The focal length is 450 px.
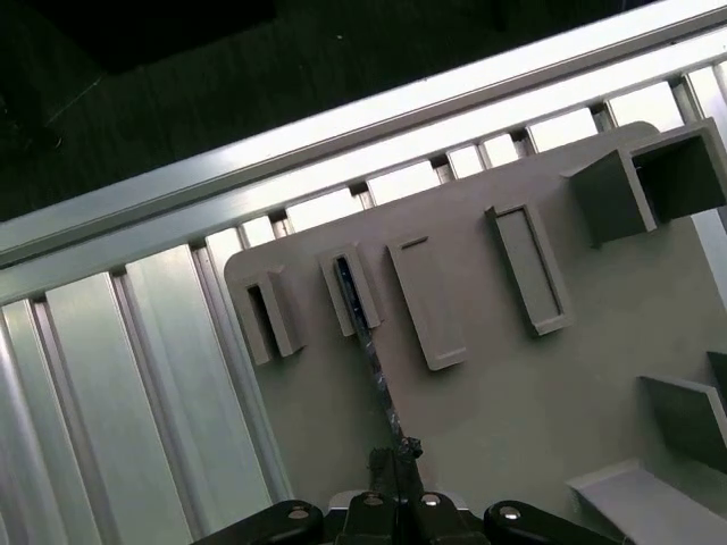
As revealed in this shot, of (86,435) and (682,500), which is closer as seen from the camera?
(682,500)

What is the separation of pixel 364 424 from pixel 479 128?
145 mm

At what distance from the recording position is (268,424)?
20.3 cm

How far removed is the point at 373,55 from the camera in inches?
41.65

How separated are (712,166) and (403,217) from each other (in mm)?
118

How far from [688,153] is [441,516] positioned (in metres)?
0.165

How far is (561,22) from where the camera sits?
1054mm

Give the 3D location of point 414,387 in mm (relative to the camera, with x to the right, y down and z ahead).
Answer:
(23, 48, 199)

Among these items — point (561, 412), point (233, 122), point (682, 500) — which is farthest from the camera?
point (233, 122)

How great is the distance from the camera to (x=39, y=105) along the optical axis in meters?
1.069

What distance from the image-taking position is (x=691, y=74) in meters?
0.210

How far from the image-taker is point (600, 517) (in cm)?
17.4

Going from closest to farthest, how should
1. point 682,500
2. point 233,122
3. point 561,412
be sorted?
point 682,500 → point 561,412 → point 233,122

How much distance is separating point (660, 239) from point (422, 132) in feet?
0.387

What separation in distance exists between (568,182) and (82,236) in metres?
0.226

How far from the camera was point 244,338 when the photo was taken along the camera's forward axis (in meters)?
0.199

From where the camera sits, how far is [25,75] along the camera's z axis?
3.524 ft

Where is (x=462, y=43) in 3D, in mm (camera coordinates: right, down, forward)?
(238, -554, 1053)

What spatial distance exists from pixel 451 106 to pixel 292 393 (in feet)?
0.496

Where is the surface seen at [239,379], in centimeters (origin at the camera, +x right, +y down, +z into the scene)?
(-5.6, 4.6, 20.4)

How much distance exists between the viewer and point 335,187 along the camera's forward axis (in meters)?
0.209

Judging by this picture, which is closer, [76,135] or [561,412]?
[561,412]

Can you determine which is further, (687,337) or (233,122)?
(233,122)
